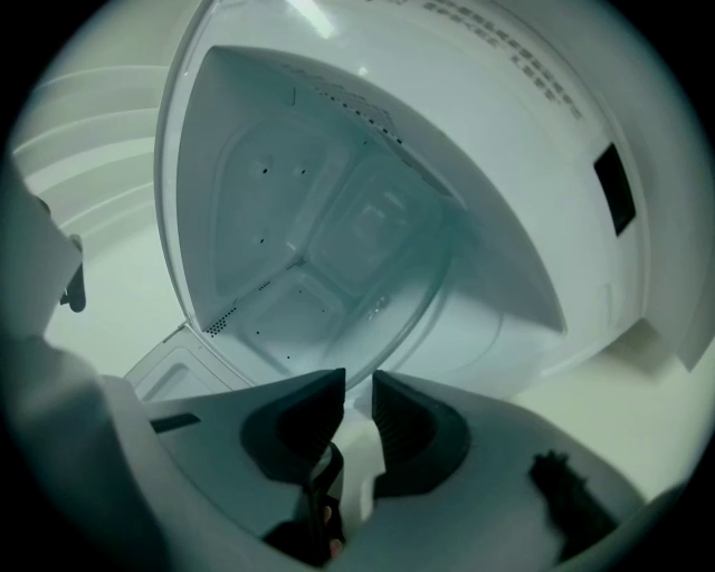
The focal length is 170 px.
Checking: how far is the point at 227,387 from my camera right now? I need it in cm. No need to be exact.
~17 cm
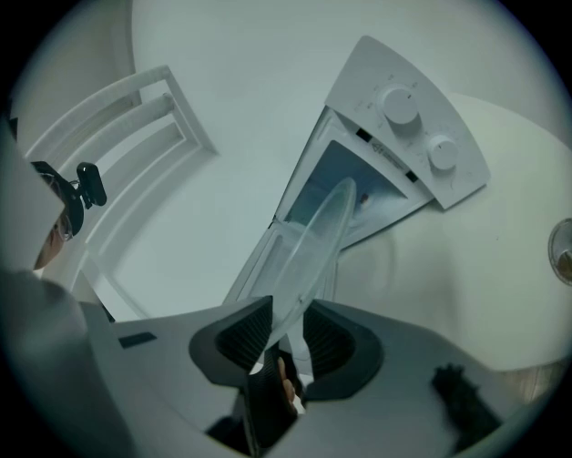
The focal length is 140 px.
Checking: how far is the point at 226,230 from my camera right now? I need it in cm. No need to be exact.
~62 cm
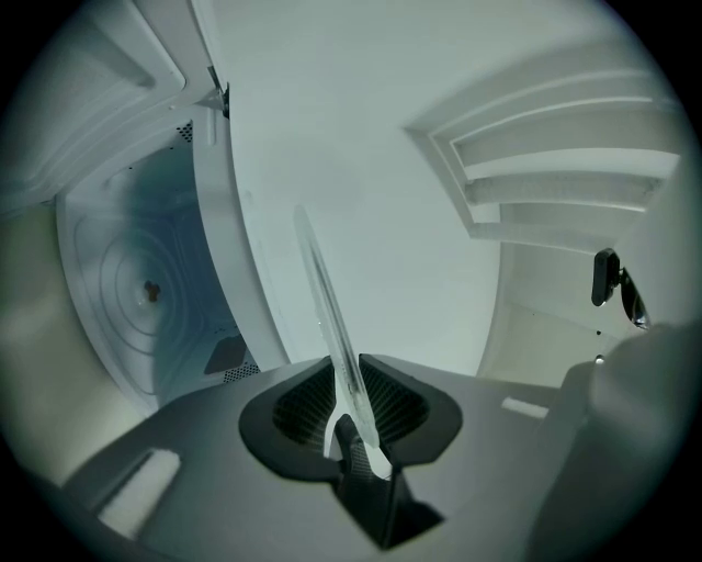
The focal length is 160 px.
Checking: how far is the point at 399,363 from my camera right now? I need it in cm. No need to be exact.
~9 cm
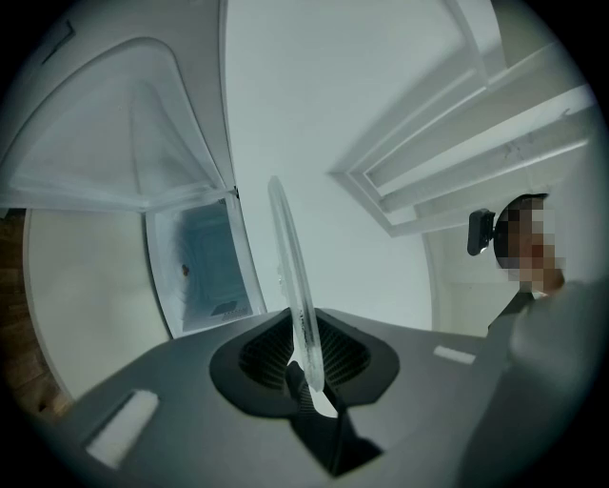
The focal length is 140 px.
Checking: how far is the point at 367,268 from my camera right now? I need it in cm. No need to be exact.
~83 cm
